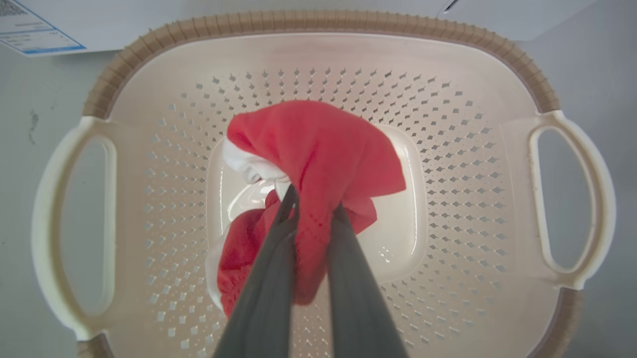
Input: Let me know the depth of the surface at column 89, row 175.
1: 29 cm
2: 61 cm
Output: 1
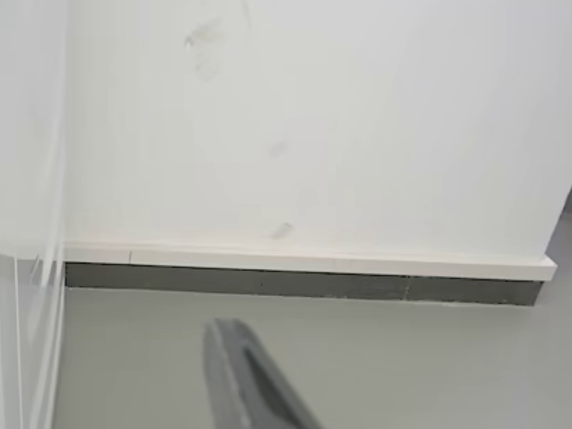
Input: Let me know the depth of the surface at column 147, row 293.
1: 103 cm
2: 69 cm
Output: 1
